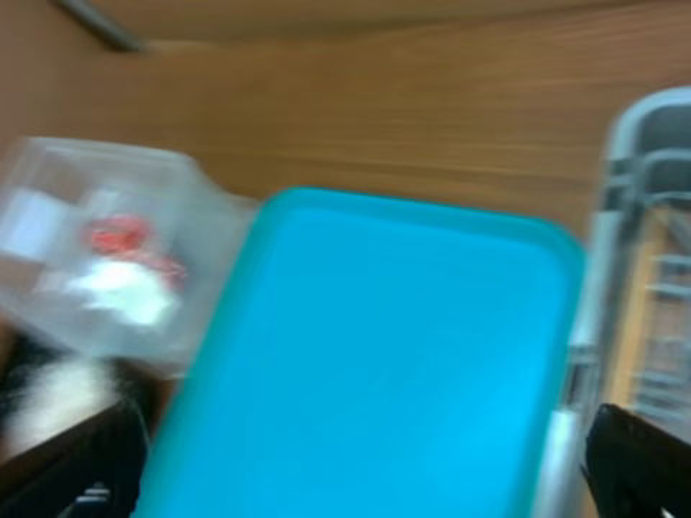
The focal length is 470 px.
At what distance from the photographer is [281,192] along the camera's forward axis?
460 millimetres

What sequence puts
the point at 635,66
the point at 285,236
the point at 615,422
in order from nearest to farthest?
the point at 615,422
the point at 635,66
the point at 285,236

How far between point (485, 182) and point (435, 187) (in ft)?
0.141

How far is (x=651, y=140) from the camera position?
0.243 m

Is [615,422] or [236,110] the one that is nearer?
[615,422]

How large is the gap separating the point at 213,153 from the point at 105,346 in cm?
28.3

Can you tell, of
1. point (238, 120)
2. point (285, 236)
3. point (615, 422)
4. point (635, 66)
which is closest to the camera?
point (615, 422)

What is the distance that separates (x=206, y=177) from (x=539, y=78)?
377mm

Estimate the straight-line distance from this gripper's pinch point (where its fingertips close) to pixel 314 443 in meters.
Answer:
0.292

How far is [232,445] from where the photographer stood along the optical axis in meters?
0.402

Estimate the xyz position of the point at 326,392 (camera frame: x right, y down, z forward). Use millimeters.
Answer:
(-15, 106, 375)

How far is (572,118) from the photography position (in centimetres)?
35.6

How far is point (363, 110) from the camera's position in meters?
0.473

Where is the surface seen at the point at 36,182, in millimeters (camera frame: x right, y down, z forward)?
(-378, -95, 584)

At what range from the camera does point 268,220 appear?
1.515 ft

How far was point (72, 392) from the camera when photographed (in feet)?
1.733

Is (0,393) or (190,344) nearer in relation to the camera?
(190,344)

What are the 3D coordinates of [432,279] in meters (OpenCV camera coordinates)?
(0.068, 0.016, 0.363)

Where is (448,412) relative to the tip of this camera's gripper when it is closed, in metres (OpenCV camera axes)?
(0.068, 0.072, 0.226)

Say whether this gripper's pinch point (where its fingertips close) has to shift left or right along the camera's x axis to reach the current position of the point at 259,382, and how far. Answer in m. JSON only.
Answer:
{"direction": "left", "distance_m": 0.078}

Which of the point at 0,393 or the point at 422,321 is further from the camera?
the point at 0,393

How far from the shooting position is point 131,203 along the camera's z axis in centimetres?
60.7

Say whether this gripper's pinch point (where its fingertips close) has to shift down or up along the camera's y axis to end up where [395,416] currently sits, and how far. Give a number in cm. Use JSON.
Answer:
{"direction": "down", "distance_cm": 8.0}

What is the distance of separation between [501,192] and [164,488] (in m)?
0.384

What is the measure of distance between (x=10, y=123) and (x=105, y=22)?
0.801 ft

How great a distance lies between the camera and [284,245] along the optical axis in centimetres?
45.3

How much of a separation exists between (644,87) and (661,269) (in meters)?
0.154
